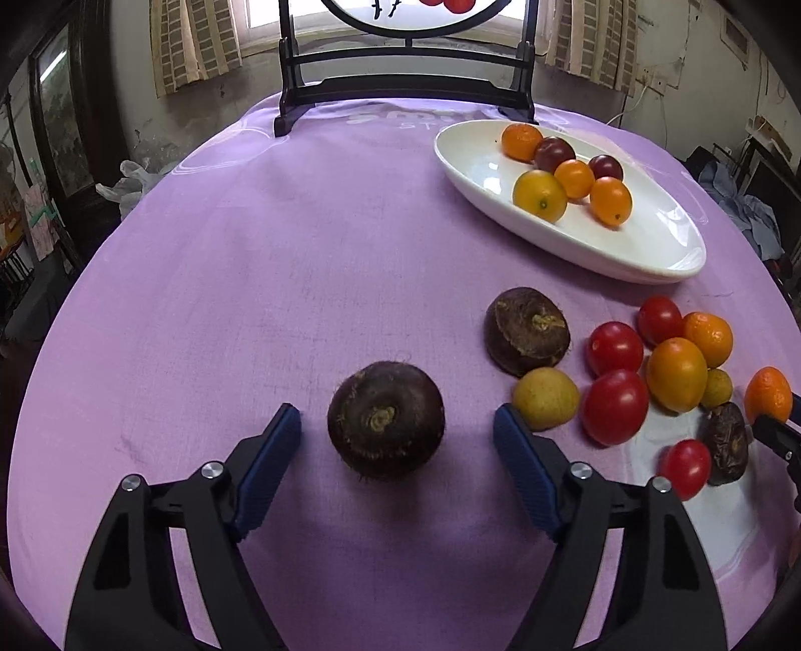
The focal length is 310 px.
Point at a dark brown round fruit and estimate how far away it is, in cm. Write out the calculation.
Location: (385, 412)
Opposite edges: (337, 450), (438, 389)
Span in pixels = √((438 - 337)² + (450 - 389)²) = 118 px
Physical span ≈ 4.1 cm
Distance = focal length × physical span / span in pixels = 310 × 4.1 / 118 = 10.8 cm
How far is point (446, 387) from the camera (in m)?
0.127
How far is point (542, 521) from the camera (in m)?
0.063
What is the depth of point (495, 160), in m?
0.251
